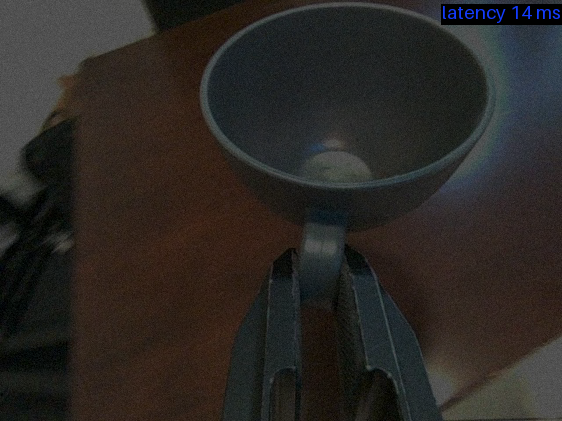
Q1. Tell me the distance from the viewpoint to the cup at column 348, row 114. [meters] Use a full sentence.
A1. Seen from the camera, the cup at column 348, row 114 lies at a depth of 0.174 m.

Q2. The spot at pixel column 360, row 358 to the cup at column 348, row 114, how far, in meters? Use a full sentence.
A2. Going straight from the spot at pixel column 360, row 358 to the cup at column 348, row 114 covers 0.131 m.

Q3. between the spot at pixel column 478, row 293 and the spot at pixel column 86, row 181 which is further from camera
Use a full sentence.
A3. Looking at the spot at pixel column 478, row 293 and the spot at pixel column 86, row 181, the one further back is the spot at pixel column 86, row 181.

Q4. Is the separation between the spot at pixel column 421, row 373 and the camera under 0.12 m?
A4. yes

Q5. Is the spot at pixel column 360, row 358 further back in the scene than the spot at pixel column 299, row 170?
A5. no

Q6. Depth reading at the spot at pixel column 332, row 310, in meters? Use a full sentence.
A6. In camera coordinates, the spot at pixel column 332, row 310 has a depth of 0.098 m.

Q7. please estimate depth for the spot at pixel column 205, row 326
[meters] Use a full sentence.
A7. The distance from the camera to the spot at pixel column 205, row 326 comes out to 0.230 m.

